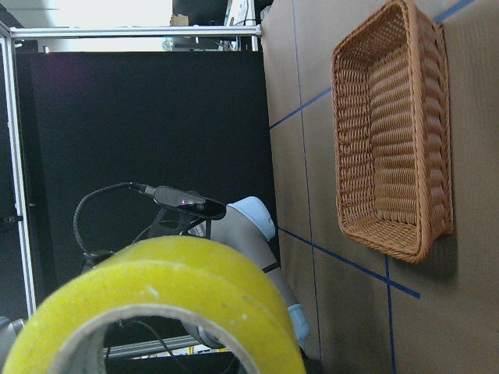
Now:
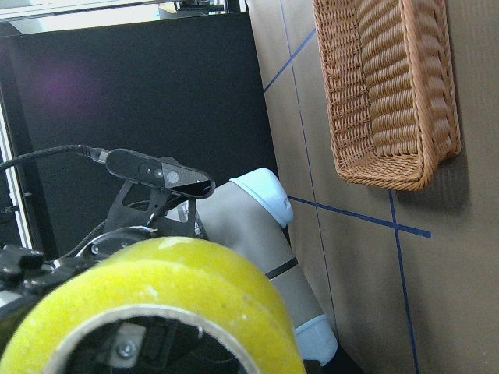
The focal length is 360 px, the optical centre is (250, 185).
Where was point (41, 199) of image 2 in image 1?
[44, 209]
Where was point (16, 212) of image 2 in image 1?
[19, 222]
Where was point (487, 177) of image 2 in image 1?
[473, 259]
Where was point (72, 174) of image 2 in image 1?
[77, 190]
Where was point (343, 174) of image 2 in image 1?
[345, 231]
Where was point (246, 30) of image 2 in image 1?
[258, 70]
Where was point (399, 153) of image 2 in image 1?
[398, 220]
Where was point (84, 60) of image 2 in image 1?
[102, 82]
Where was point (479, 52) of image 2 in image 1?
[474, 155]
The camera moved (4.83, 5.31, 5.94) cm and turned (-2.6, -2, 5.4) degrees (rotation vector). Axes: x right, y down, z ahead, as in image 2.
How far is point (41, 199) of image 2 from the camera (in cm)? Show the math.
Match in image 1: (44, 209)
Lens distortion: small
Corrected for the turn = (44, 209) rotated by (2.6, 2, -5.4) degrees = (63, 211)
Parallax in x = 63 - 41 = 22 px
Pixels from centre = 63 - 250 = -187 px
Depth = (focal length * move right - pixels from centre * move ahead) / parallax = (360 * 4.83 - (-187) * 5.94) / 22 = (1738.8 - (-1110.78)) / 22 = 2849.58 / 22 = 129.5 cm
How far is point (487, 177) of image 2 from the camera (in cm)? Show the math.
Match in image 1: (473, 259)
Lens distortion: small
Corrected for the turn = (473, 259) rotated by (2.6, 2, -5.4) degrees = (494, 221)
Parallax in y = 221 - 177 = 44 px
Pixels from centre = 221 - 185 = 36 px
Depth = (focal length * move down - pixels from centre * move ahead) / parallax = (360 * 5.31 - 36 * 5.94) / 44 = (1911.6 - 213.84) / 44 = 1697.76 / 44 = 38.6 cm
